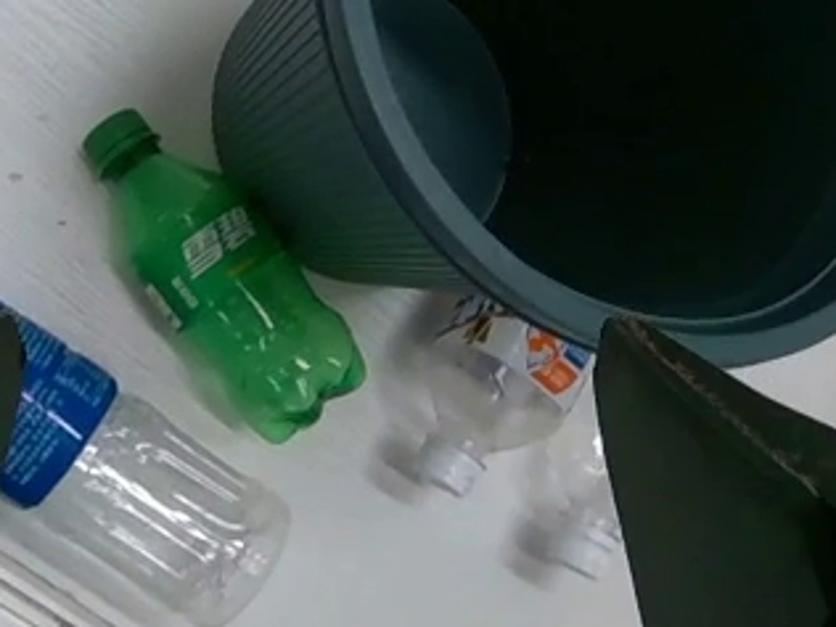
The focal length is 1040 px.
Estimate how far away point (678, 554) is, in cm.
11.3
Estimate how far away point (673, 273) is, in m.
0.375
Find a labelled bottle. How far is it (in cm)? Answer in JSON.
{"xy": [205, 252], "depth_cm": 43.6}
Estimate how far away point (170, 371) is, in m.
0.482
